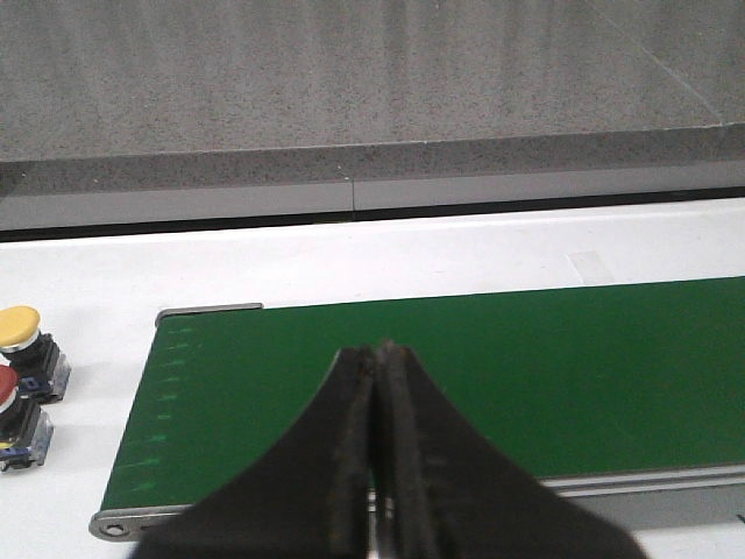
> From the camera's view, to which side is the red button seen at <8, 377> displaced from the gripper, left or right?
Left.
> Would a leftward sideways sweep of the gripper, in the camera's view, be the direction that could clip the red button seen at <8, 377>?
Yes.
